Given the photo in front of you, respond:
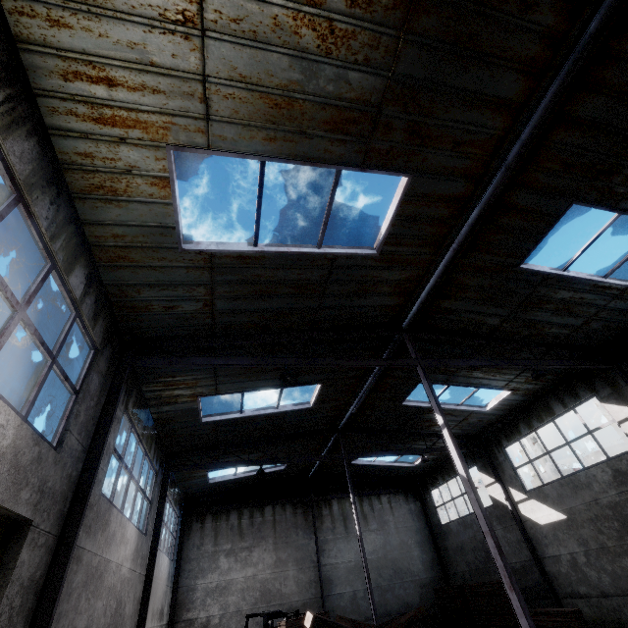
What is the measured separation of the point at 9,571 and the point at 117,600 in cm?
580

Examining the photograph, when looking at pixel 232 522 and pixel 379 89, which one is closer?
pixel 379 89

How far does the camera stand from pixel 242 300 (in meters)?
7.76

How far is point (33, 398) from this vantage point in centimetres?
446

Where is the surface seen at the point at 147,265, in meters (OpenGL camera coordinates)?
(-3.39, 0.99, -6.39)

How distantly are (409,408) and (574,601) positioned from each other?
30.3ft

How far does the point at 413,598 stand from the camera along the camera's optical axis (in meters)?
18.5

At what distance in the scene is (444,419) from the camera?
8109mm

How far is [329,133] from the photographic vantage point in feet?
17.4

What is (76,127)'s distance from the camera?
4.46 meters

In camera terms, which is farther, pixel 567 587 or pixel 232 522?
pixel 232 522

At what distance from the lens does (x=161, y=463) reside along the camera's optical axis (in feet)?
41.3

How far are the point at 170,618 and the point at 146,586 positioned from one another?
26.5 feet

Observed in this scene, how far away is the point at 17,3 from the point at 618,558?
65.4 ft

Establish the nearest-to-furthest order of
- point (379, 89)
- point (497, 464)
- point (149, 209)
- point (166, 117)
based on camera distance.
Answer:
point (166, 117) → point (379, 89) → point (149, 209) → point (497, 464)

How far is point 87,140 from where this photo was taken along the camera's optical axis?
461cm

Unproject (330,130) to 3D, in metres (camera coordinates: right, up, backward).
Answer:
(0.27, 3.09, -5.27)

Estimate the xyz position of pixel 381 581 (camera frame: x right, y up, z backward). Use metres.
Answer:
(4.00, -15.90, -18.67)

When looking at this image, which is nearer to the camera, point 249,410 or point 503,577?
point 503,577

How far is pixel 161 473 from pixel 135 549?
129 inches

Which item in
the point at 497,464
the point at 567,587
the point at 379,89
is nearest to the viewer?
the point at 379,89

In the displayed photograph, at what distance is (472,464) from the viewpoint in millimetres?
17828

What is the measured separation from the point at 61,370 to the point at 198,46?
525 centimetres
